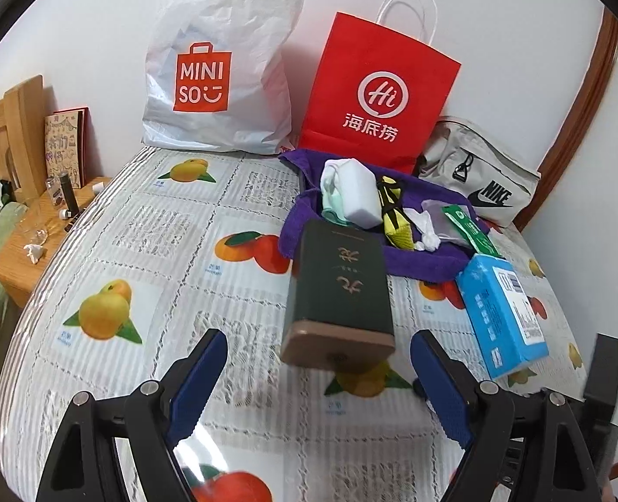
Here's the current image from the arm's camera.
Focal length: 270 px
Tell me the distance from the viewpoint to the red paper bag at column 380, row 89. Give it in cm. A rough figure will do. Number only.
37

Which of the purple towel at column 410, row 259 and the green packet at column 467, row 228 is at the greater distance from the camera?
green packet

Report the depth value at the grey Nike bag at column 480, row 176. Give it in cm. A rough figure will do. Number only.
46

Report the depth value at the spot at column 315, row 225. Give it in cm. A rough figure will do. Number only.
24

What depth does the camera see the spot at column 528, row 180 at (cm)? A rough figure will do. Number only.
48

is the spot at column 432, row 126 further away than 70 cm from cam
no

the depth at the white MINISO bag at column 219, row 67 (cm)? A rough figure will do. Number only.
28

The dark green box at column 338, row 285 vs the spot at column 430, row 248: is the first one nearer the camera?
yes

